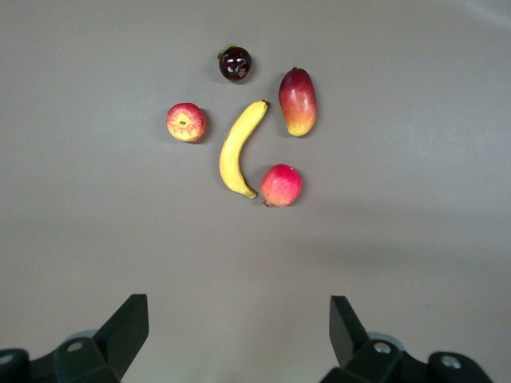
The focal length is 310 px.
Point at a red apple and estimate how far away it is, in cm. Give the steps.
Pixel: (185, 117)
Edges: (167, 122), (205, 122)
Span in the image = 205 - 167 = 38 px
True span ≈ 6.9 cm
Depth = focal length × true span / span in the image = 310 × 6.9 / 38 = 56.3 cm
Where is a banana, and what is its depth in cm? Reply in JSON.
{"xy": [252, 115], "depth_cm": 58.2}
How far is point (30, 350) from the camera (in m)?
0.71
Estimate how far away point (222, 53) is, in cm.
57.0
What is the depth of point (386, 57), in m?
0.59
